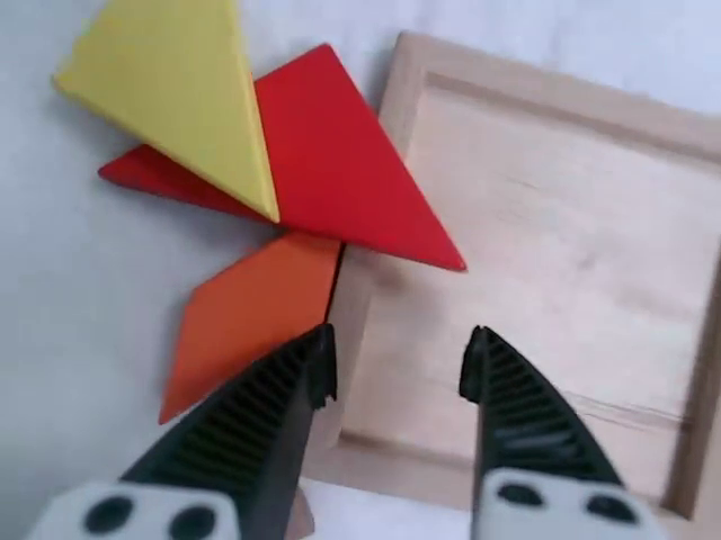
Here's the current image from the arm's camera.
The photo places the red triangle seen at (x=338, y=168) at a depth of 128 millimetres.
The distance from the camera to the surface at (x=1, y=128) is 137 millimetres.
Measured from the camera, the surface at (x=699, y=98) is 149 millimetres away.
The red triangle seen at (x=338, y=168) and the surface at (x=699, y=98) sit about 110 millimetres from each other.
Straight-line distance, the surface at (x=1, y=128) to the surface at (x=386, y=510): 148 millimetres.
